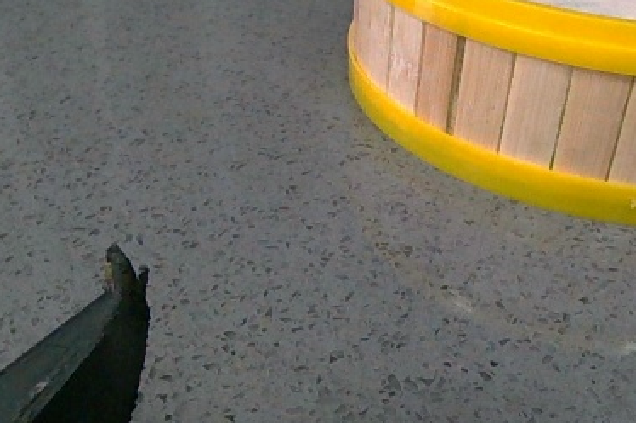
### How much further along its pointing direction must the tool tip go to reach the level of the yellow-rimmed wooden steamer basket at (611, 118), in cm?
10.5

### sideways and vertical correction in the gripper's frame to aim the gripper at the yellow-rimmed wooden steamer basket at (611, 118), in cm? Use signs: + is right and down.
[+6.6, +2.1]

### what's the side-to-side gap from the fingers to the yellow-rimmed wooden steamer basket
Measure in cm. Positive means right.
+6.6

